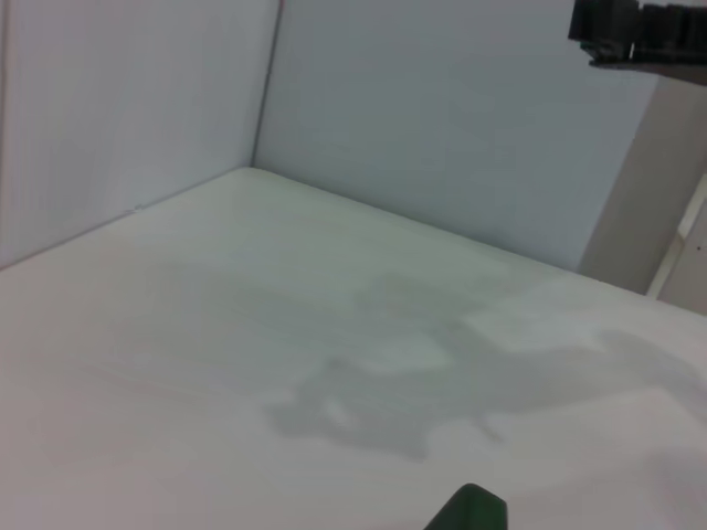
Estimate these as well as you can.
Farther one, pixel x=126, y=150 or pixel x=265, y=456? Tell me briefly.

Pixel x=126, y=150, I'd say.

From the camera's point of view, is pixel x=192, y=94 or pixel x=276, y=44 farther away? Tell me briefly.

Pixel x=276, y=44 is farther.

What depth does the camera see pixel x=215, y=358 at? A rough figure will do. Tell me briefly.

It's about 407 mm away.

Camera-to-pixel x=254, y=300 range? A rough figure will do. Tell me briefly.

About 486 mm from the camera.

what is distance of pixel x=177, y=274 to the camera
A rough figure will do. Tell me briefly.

Depth: 490 mm.

